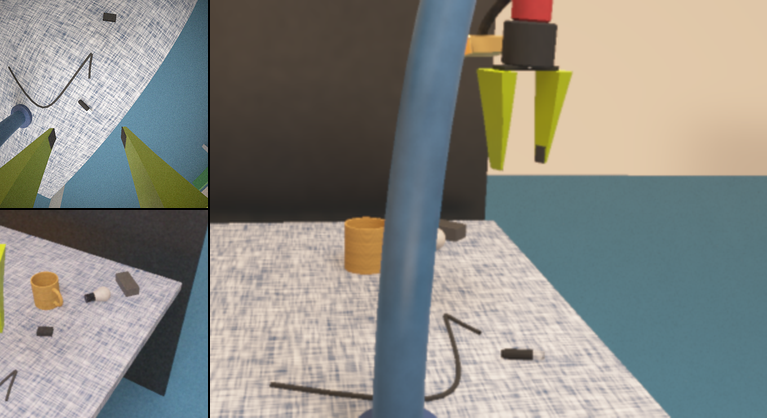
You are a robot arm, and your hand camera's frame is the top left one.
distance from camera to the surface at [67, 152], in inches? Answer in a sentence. Relative to the camera, the surface at [67, 152] sits at a depth of 17 in.
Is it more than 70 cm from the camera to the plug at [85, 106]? no
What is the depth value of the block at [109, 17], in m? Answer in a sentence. In this image, the depth of the block at [109, 17] is roughly 0.30 m.
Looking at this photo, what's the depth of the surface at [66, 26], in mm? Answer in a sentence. In this image, the depth of the surface at [66, 26] is roughly 311 mm.
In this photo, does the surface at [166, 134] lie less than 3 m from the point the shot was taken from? yes
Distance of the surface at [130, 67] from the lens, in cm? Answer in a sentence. Measured from the camera, the surface at [130, 67] is 36 cm away.
